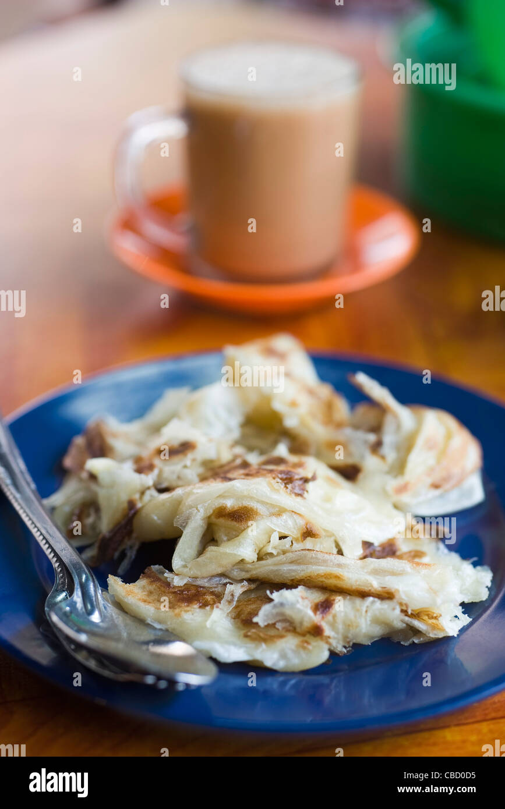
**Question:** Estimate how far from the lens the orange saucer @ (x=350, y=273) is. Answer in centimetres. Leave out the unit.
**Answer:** 60.6

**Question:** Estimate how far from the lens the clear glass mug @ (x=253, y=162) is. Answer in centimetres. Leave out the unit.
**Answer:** 57.7

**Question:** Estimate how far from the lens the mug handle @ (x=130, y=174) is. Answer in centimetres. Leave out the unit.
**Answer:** 60.5

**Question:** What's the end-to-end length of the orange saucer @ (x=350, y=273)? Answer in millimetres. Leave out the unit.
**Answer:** 134

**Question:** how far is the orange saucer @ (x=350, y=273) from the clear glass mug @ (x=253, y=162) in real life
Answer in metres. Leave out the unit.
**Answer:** 0.070

